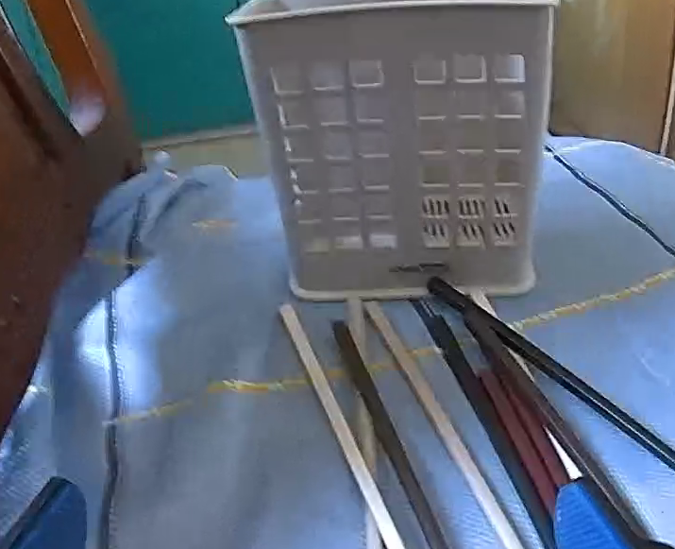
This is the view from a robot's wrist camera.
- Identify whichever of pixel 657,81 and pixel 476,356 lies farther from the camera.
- Pixel 657,81 is further away.
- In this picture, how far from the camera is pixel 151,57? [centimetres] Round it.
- About 151 cm.
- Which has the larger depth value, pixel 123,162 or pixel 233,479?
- Pixel 123,162, by depth.
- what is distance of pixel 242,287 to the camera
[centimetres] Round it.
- Approximately 33 cm.
